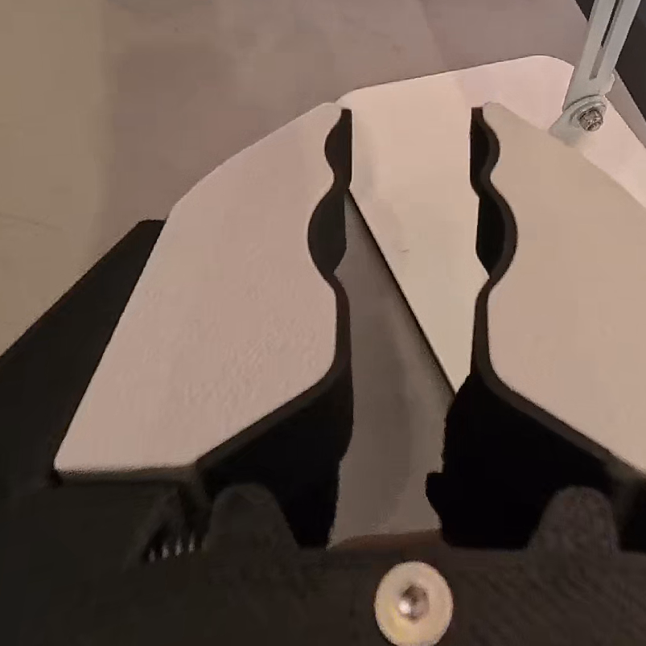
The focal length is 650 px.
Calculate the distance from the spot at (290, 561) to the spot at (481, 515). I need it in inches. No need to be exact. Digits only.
7
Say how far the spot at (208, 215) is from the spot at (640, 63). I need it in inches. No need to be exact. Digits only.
14
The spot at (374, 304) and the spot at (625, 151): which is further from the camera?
spot at (625, 151)
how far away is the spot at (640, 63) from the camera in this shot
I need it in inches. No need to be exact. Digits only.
14
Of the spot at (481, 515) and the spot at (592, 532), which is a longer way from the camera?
spot at (481, 515)
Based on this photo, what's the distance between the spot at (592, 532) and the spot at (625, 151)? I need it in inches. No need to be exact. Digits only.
12
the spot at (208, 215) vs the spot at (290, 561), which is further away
spot at (208, 215)
